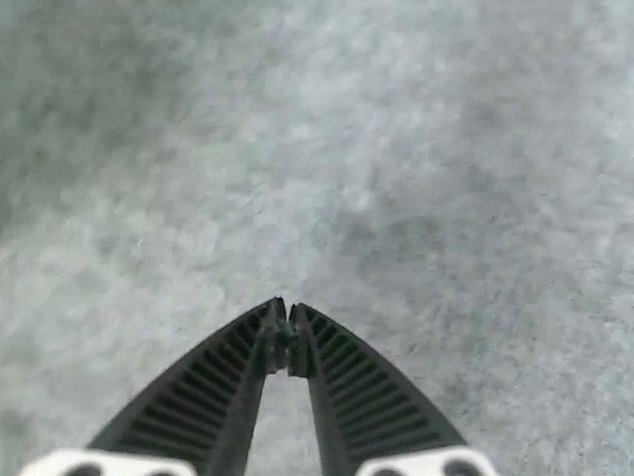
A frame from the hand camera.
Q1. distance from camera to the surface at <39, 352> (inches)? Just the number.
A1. 6.6

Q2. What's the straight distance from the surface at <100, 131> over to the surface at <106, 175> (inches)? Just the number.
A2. 0.6

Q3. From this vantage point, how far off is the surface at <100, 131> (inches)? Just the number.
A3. 6.6

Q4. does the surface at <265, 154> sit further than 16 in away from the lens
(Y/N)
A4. N.

